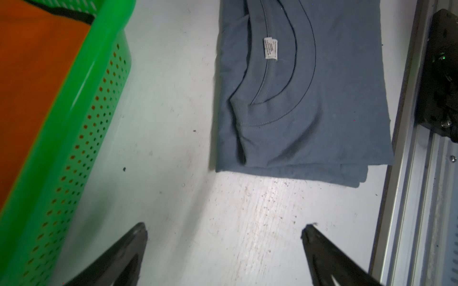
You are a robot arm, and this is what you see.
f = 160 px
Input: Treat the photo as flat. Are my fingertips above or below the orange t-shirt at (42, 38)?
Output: below
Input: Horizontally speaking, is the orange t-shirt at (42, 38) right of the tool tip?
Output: no
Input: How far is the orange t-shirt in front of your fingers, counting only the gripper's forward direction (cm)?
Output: 10.5 cm
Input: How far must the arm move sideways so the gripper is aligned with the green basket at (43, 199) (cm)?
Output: 9.7 cm to the left
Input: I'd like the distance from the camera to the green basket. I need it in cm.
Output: 8.5 cm
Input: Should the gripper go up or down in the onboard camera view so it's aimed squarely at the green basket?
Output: up
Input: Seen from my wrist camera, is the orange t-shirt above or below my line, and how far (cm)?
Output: 10.0 cm up
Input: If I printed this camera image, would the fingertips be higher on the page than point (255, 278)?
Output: yes
